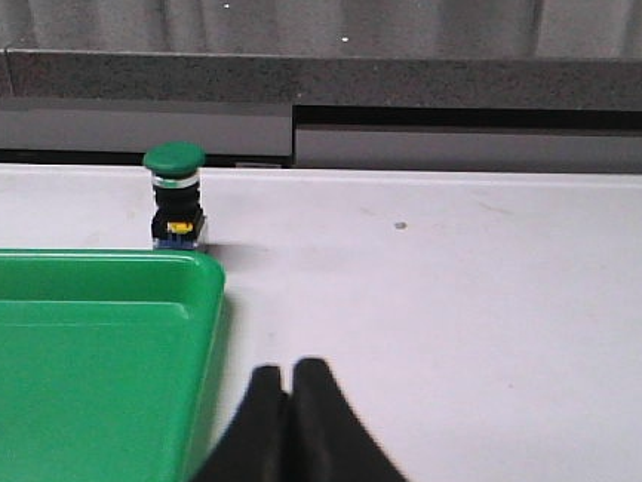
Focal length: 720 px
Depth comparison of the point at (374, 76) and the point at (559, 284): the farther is the point at (374, 76).
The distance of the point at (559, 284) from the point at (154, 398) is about 10.1 inches.
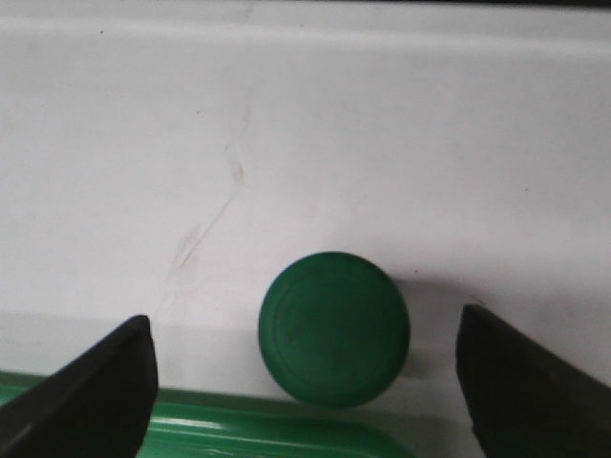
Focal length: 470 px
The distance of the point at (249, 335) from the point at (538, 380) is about 4.6 inches.
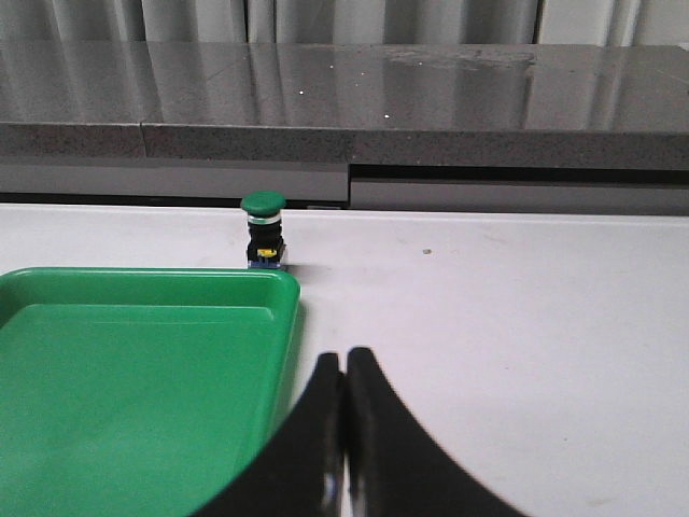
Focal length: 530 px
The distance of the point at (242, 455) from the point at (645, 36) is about 41.6 inches.
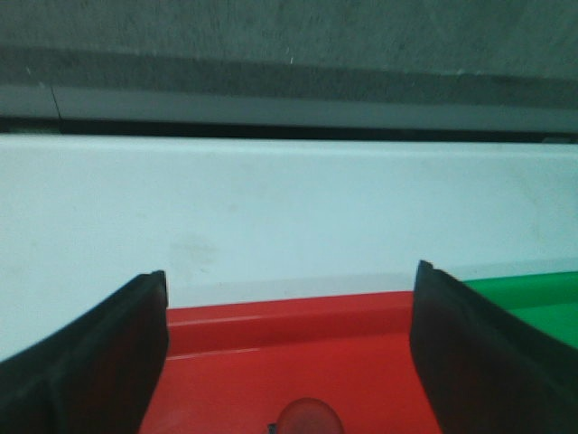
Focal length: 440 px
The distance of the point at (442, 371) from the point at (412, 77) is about 14.3 inches.
